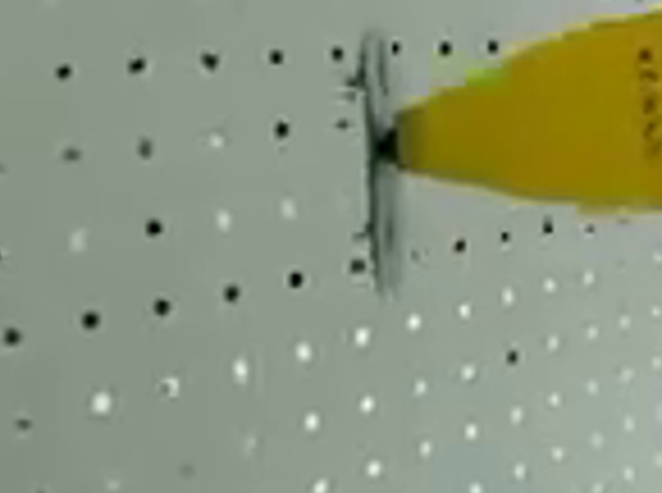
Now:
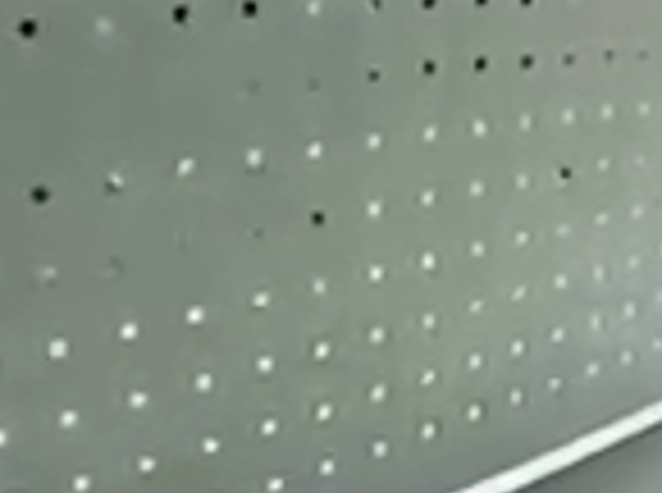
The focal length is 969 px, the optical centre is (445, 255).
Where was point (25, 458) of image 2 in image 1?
out of view
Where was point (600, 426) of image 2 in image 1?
out of view
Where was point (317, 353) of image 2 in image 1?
out of view
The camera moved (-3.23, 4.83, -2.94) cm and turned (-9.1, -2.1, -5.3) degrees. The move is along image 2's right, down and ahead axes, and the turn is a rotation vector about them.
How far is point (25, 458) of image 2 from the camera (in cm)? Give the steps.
Same point in image 1: out of view, so can't triangulate
Depth by eye ≈ 29.8 cm
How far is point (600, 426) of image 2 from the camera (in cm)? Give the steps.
Same point in image 1: out of view, so can't triangulate
Depth by eye ≈ 49.8 cm
